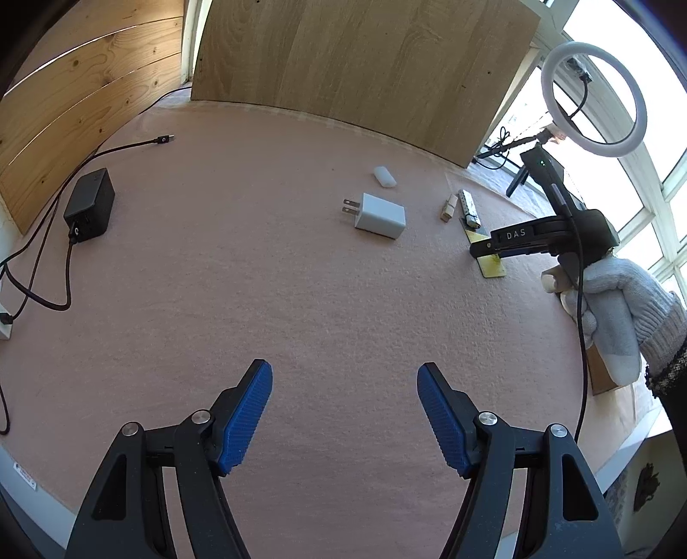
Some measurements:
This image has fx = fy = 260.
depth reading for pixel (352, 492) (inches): 5.6
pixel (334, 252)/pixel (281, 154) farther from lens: pixel (281, 154)
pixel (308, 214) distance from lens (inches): 9.9
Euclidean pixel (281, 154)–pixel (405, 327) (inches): 9.9
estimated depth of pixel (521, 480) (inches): 6.6
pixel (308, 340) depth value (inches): 7.4
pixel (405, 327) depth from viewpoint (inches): 8.6
